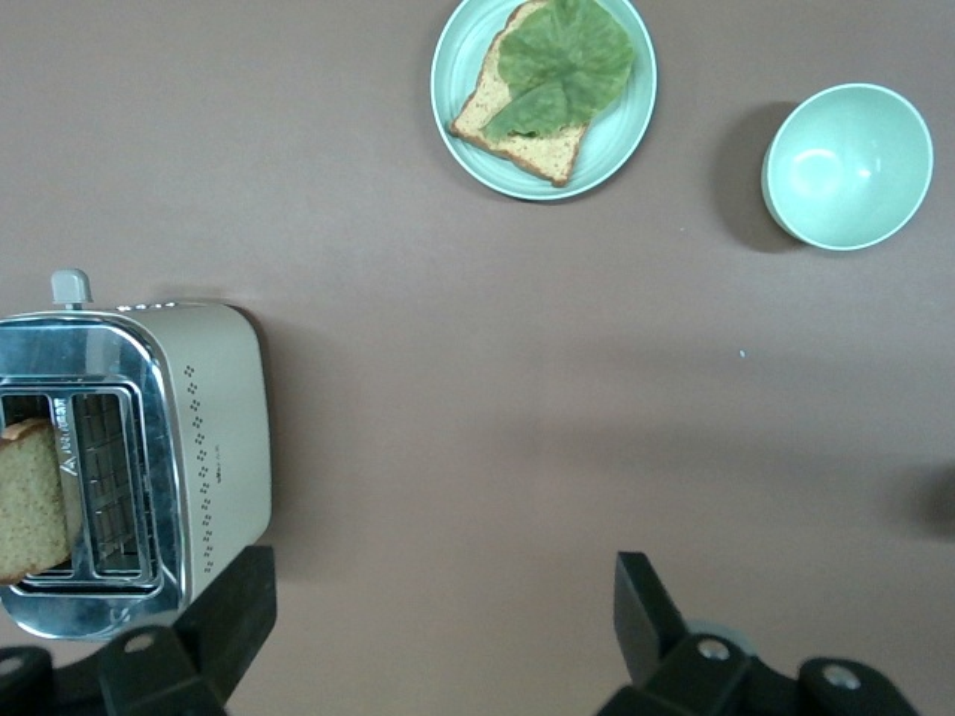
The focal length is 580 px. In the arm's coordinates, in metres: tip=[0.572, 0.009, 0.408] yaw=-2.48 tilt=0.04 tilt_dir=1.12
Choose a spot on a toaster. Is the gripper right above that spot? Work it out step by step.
Toaster: at (146, 388)
Spot straight below the gripper: (489, 381)
Error right in the image: about -0.234 m
Error up in the image: about 0.024 m
Image right, in the arm's axes = (cos(yaw), sin(yaw)) = (cos(-2.48), sin(-2.48)) = (-0.789, -0.614)
Image up, in the arm's axes = (-sin(yaw), cos(yaw)) = (0.614, -0.789)
Move = error right * image right + error up * image up = -0.234 * (-0.789, -0.614) + 0.024 * (0.614, -0.789) = (0.199, 0.125) m
New position = tip + move = (0.572, 0.009) + (0.199, 0.125) = (0.771, 0.134) m
Distance to move = sqrt(0.199^2 + 0.125^2) = 0.235 m
Lined up (within 0.02 m)? 0.235 >= 0.02, so no
